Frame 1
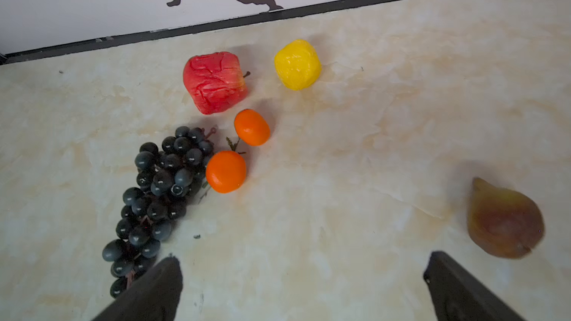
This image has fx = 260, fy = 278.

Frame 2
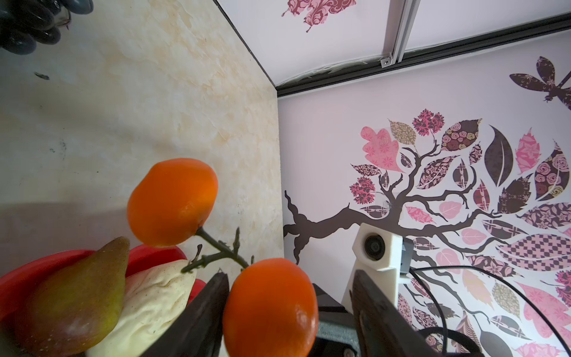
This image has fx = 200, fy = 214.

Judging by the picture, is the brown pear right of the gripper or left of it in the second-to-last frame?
Right

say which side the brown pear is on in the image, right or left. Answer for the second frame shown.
Left

